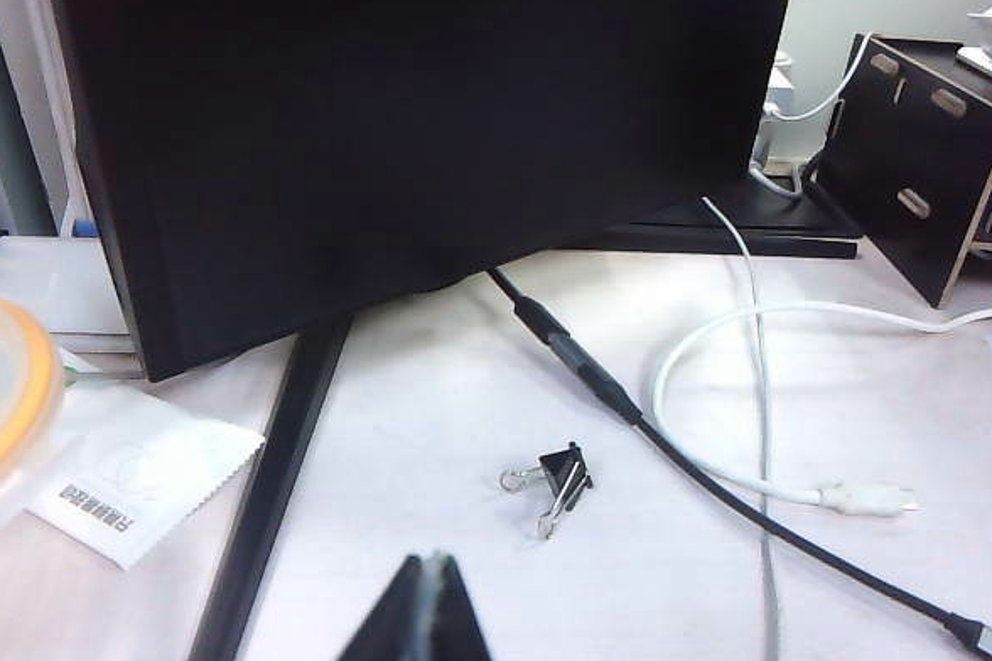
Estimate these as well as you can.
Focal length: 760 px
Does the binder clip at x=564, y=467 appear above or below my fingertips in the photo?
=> above
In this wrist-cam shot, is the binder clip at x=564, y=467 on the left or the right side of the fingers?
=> right
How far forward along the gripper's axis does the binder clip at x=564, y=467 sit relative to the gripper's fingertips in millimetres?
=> roughly 163 mm
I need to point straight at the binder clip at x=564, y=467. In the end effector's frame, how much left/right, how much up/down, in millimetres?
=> right by 30 mm, down by 134 mm
